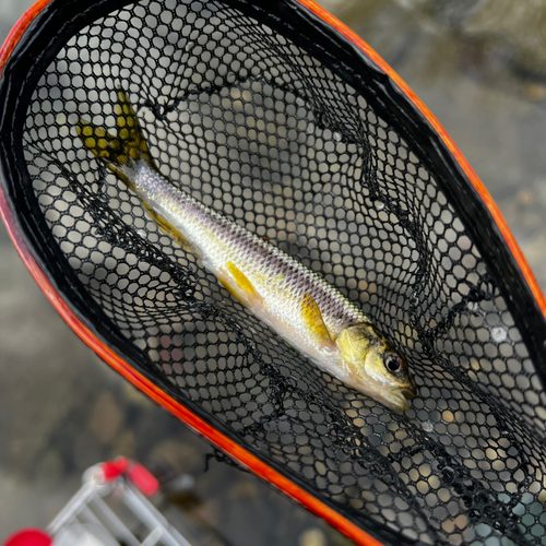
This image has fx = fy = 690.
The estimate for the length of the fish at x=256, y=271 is 7 in.
